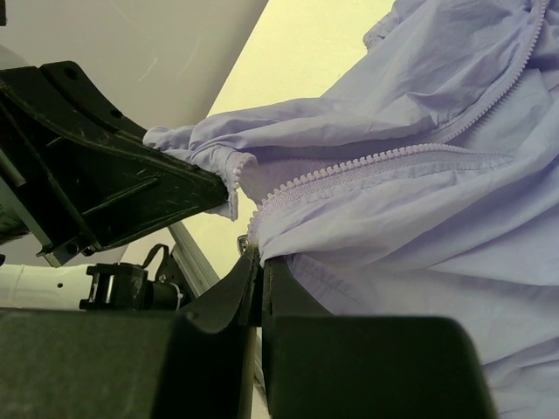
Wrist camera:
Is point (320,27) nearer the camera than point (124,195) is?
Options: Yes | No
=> No
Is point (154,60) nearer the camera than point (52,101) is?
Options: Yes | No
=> No
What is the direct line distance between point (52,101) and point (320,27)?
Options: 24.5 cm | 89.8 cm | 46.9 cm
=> 46.9 cm
